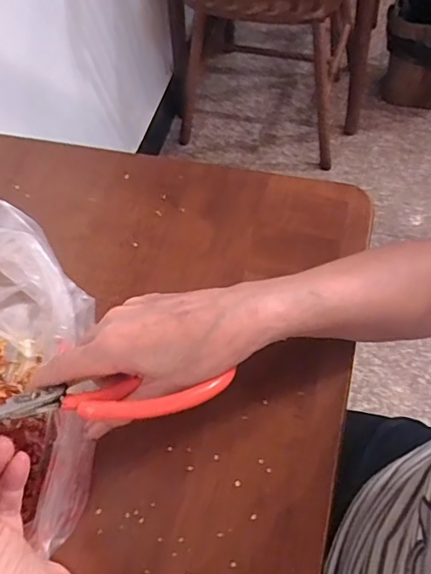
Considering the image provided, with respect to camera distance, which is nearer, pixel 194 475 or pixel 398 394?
pixel 194 475

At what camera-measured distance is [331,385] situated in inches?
15.08

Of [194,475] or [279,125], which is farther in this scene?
[279,125]

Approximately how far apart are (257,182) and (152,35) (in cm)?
110.9

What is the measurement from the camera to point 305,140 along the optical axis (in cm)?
154.6

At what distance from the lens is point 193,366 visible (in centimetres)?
30.0

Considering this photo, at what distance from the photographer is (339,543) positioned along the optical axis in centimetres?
47.2

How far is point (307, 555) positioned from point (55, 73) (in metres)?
1.14

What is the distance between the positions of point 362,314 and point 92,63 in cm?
107.6

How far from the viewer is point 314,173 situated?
1534 mm

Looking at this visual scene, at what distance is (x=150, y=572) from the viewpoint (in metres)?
0.34

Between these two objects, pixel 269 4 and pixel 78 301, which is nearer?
pixel 78 301

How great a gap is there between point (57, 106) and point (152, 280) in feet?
3.13

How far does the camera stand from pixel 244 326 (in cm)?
30.6

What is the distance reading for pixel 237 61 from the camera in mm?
1661

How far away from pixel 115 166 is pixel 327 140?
3.885ft

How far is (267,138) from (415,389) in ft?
2.90

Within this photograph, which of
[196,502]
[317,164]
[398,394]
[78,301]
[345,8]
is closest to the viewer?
[196,502]

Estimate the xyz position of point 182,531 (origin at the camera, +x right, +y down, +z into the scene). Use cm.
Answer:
(-2.2, 16.3, 34.5)

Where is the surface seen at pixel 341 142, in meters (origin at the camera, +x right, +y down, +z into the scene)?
(0.383, -0.440, 1.557)

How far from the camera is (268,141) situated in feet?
5.27

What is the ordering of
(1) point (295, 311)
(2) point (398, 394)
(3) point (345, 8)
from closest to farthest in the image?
(1) point (295, 311) → (2) point (398, 394) → (3) point (345, 8)

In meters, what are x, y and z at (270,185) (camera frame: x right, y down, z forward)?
(0.051, -0.095, 0.483)
